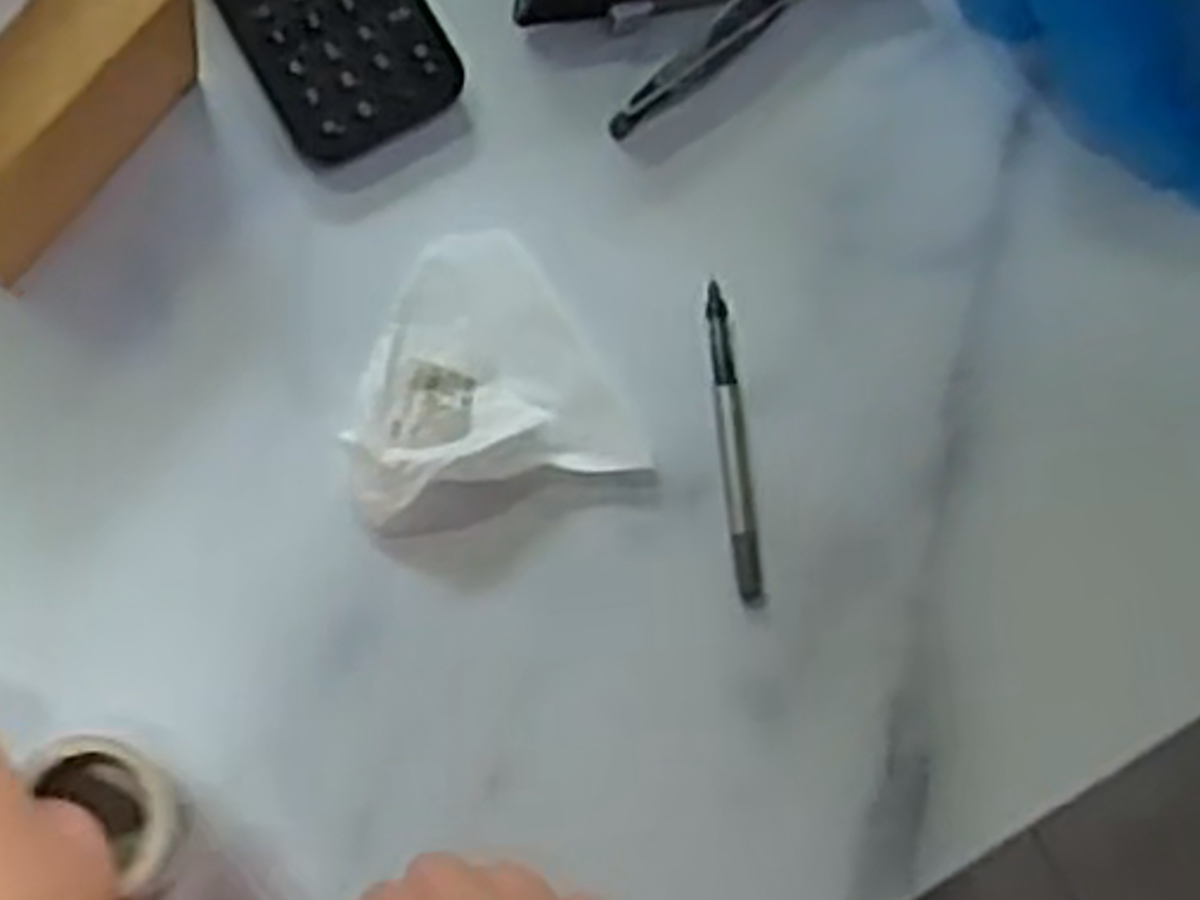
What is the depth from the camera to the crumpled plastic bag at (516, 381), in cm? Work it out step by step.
Edge pixels: (349, 478), (634, 408)
Physical size across the line of sight ~ 10.8 cm
Size in pixels = sqrt((634 - 349)**2 + (478 - 408)**2) = 293 px
Focal length ~ 1660 px
Distance = focal length * physical size / size in pixels = 1660 * 10.8 / 293 = 61.2 cm
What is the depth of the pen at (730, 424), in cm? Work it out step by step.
Edge pixels: (712, 280), (752, 607)
Physical size across the line of sight ~ 12.3 cm
Size in pixels = sqrt((752 - 712)**2 + (607 - 280)**2) = 329 px
Distance = focal length * physical size / size in pixels = 1660 * 12.3 / 329 = 62.1 cm
